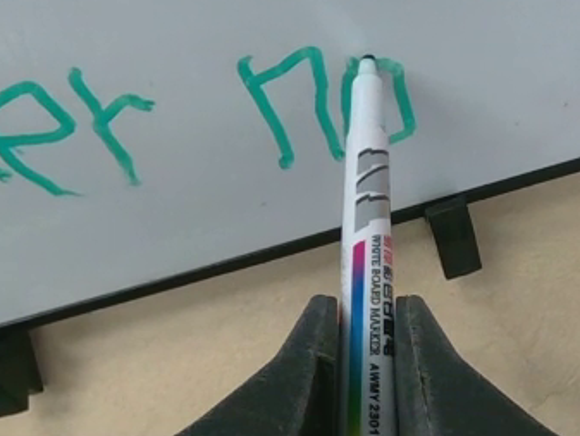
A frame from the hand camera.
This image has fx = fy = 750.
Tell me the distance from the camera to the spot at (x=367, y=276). ~14.1 centimeters
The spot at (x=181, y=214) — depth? ~22.3 centimeters
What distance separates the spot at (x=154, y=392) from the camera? ~27.0 centimeters
